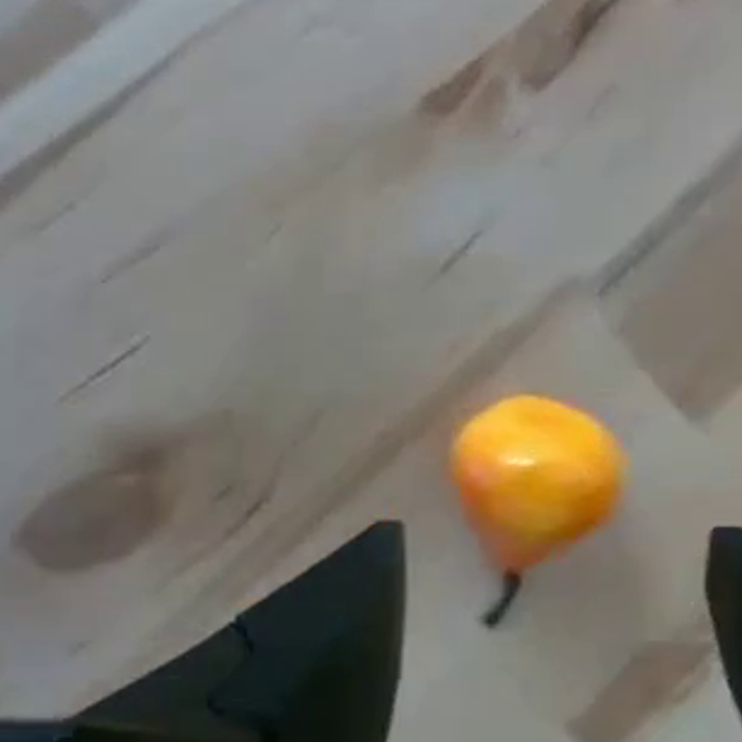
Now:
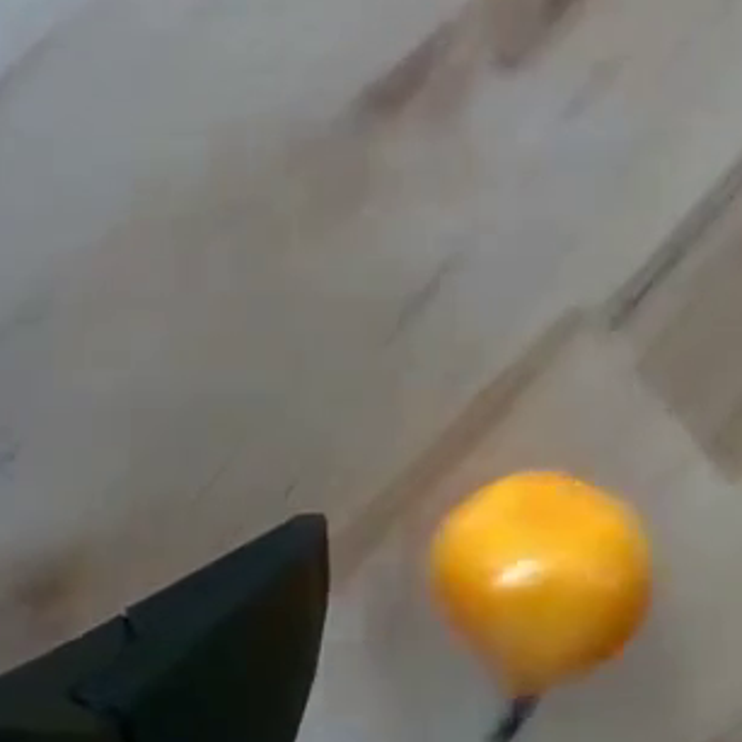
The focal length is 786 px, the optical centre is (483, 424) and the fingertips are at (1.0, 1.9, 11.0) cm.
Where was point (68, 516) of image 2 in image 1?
[173, 403]
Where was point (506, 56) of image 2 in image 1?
[534, 77]
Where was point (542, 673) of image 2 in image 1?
[529, 555]
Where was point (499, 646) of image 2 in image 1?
[499, 532]
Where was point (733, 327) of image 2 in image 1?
[696, 303]
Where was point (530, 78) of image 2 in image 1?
[551, 95]
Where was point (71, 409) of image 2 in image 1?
[181, 322]
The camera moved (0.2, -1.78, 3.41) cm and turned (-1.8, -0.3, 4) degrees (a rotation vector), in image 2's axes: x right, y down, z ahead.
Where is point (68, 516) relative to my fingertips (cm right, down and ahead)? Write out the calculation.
Same point in image 1: (173, 403)
Lens distortion: small
Without the rotation = (173, 403) rotated by (1.8, 0.3, -4) degrees = (176, 400)
Shift in y = 400 - 516 = -116 px
Pixels from centre = 400 - 424 = -24 px
Depth = (focal length * move down - pixels from centre * move ahead) / shift = (786 * (-1.78) - (-24) * 3.41) / (-116) = (-1399.08 - (-81.84)) / (-116) = -1317.24 / (-116) = 11.4 cm
Right of the camera = (x - centre x) * depth / focal length = (68 - 483) * 11.4 / 786 = -6.0 cm
Down from the camera = (y - centre y) * depth / focal length = (516 - 424) * 11.4 / 786 = 1.3 cm
From the fingertips = (right, down, depth) - fingertips = (-6.0, 1.3, 11.4) - (1.0, 1.9, 11.0) = (-7.0, -0.6, 0.4) cm
Between the fingers? no
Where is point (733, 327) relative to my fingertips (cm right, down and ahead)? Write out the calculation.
Same point in image 1: (696, 303)
Lens distortion: small
Without the rotation = (696, 303) rotated by (1.8, 0.3, -4) degrees = (692, 263)
Shift in y = 263 - 327 = -64 px
Pixels from centre = 263 - 424 = -161 px
Depth = (focal length * move down - pixels from centre * move ahead) / shift = (786 * (-1.78) - (-161) * 3.41) / (-64) = (-1399.08 - (-549.01)) / (-64) = -850.07 / (-64) = 13.3 cm
Right of the camera = (x - centre x) * depth / focal length = (733 - 483) * 13.3 / 786 = 4.2 cm
Down from the camera = (y - centre y) * depth / focal length = (327 - 424) * 13.3 / 786 = -1.6 cm
From the fingertips = (right, down, depth) - fingertips = (4.2, -1.6, 13.3) - (1.0, 1.9, 11.0) = (3.2, -3.5, 2.3) cm
Between the fingers? no
